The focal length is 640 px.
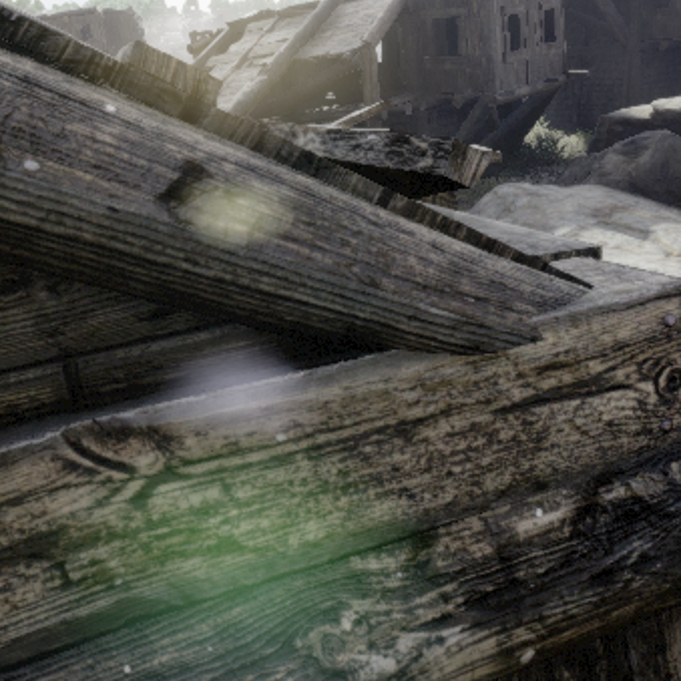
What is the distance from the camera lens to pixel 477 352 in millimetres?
1480

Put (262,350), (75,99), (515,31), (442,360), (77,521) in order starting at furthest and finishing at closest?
(515,31) > (442,360) > (262,350) > (77,521) > (75,99)

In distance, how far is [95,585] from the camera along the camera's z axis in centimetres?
122

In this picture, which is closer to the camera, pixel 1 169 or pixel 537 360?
pixel 1 169

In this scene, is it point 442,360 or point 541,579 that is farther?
point 541,579

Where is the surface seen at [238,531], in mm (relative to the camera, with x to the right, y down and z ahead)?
(-216, 384, 1322)

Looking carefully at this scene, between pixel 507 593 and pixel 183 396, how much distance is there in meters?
0.83

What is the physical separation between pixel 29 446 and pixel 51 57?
0.71 meters

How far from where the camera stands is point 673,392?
1.73m

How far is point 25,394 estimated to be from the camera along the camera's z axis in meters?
1.15

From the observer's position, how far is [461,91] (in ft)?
58.6

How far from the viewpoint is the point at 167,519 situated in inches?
49.5

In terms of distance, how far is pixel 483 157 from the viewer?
85.5 inches

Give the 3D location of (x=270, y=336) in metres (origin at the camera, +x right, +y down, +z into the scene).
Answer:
(-0.15, -0.01, 1.32)

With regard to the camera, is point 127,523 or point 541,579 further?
point 541,579

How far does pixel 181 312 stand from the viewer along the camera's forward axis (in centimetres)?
121

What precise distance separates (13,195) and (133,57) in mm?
2044

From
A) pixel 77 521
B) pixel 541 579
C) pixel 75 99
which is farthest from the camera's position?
pixel 541 579

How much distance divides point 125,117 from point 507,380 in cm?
100

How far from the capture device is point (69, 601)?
120cm

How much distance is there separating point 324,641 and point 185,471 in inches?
18.0

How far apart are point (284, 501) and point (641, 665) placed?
1185 millimetres

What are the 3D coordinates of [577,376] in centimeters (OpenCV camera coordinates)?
(53, 8, 160)
